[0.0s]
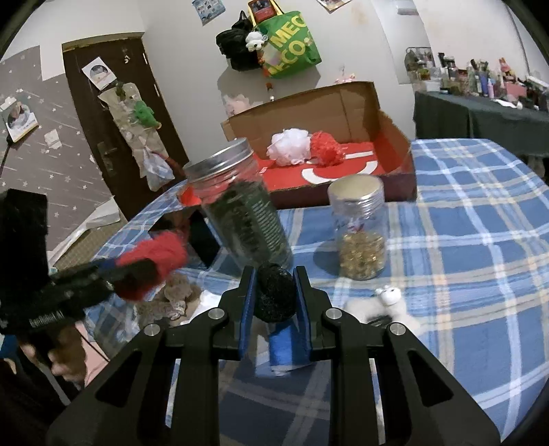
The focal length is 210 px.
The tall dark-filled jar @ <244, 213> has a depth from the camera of 15.9 cm.
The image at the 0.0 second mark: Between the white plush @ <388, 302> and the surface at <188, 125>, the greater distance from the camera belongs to the surface at <188, 125>.
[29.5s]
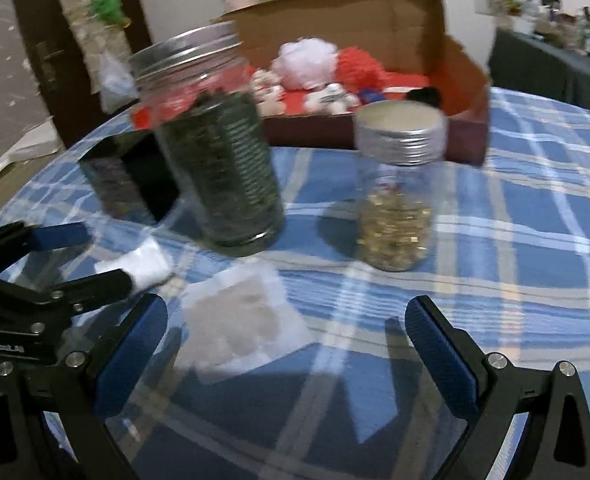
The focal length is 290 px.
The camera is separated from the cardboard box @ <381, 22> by 32.3 cm.
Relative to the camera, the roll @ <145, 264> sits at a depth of 15.7 cm.
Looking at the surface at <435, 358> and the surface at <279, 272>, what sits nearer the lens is the surface at <435, 358>.
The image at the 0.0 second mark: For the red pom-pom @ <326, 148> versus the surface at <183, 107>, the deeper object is the surface at <183, 107>.
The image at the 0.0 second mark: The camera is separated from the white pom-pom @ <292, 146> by 40.0 cm.
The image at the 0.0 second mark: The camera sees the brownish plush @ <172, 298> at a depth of 17.7 cm.
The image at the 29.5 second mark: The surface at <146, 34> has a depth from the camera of 124.7 cm.
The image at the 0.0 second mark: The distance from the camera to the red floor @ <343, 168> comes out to 34.4 cm.
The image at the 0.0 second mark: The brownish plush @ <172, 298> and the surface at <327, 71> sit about 136.4 cm from each other.
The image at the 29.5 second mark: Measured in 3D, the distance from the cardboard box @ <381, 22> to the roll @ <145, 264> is 42.7 cm.
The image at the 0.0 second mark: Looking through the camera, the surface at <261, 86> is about 120.9 cm away.
